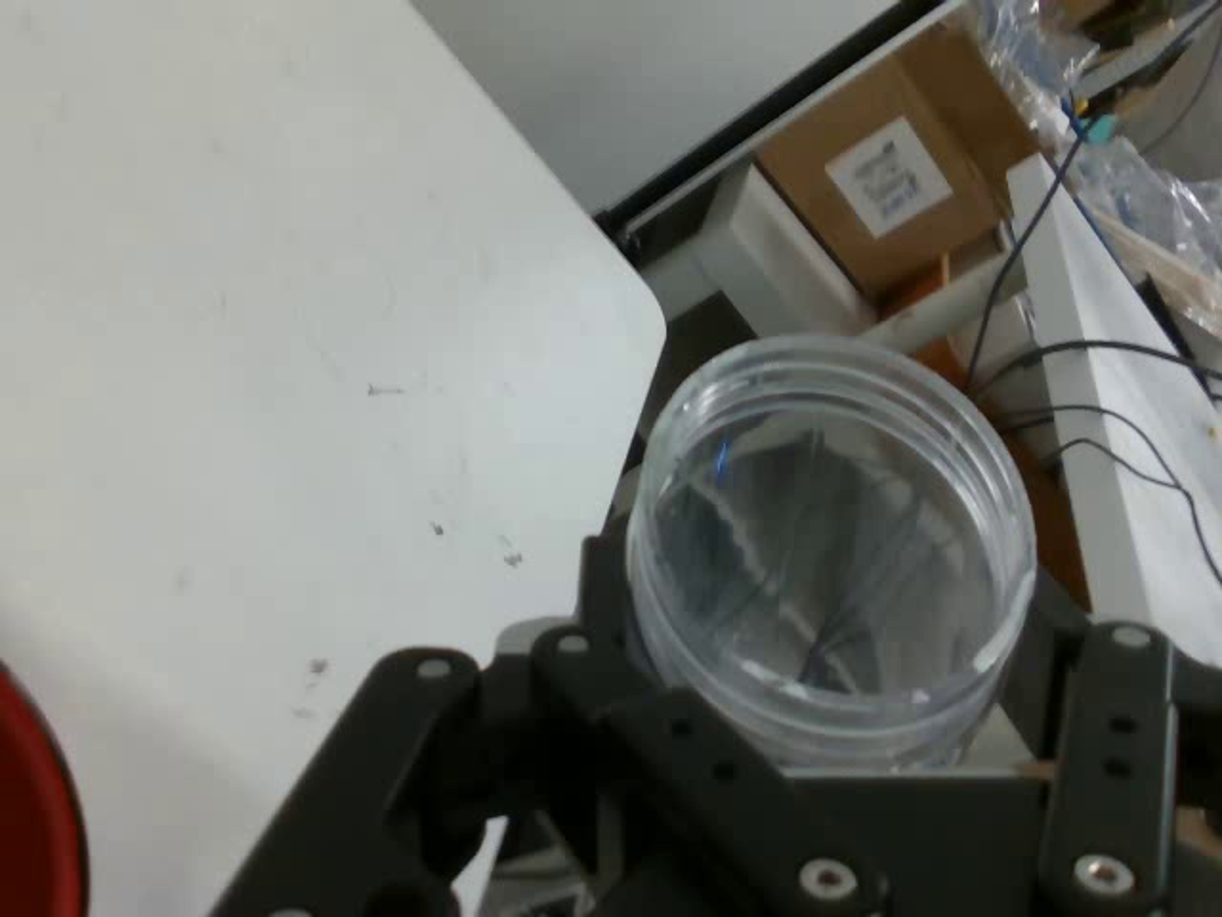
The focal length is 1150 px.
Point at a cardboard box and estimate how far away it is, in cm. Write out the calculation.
Location: (898, 165)
Edge pixels: (812, 228), (1005, 97)
Size in the image = √((1005 − 812)² + (228 − 97)²) = 233 px
Physical size ≈ 23.5 cm
Depth = focal length × physical size / size in the image = 1150 × 23.5 / 233 = 116.0 cm
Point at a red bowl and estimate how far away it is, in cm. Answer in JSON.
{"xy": [29, 803], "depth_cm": 29.5}
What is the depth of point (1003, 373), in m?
1.175
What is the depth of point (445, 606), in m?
0.507
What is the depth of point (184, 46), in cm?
52.7
